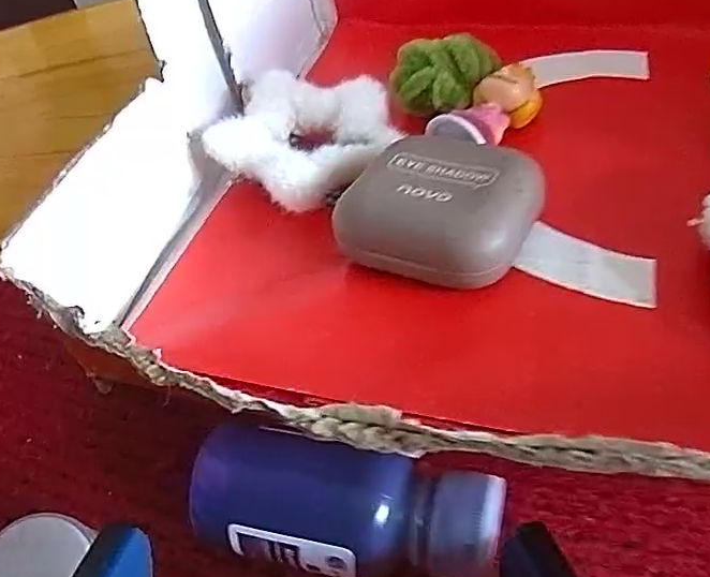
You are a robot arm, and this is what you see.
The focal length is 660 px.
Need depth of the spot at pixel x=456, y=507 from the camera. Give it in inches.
That's 4.4 inches.

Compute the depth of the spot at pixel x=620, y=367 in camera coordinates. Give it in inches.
Its depth is about 5.6 inches.

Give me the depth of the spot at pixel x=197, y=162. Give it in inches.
8.4 inches from the camera.

